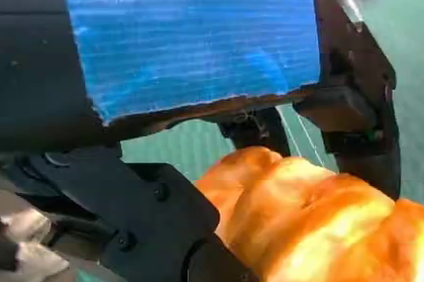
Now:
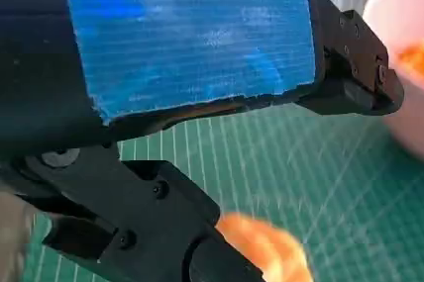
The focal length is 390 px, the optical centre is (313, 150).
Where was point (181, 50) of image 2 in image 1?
on the gripper
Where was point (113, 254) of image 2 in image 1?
on the gripper
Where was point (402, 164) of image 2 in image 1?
out of view
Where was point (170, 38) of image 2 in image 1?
on the gripper
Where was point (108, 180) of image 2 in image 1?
on the gripper
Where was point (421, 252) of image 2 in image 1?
out of view
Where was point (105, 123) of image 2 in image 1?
on the gripper
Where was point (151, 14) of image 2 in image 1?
on the gripper
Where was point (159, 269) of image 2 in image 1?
on the gripper
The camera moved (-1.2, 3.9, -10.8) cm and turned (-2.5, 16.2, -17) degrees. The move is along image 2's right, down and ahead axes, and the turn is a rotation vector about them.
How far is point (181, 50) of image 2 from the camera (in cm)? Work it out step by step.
Match in image 1: it moves with the camera, so can't triangulate
Depth ≈ 6.0 cm
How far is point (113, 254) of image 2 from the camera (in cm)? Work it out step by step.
Match in image 1: it moves with the camera, so can't triangulate
Depth ≈ 7.2 cm
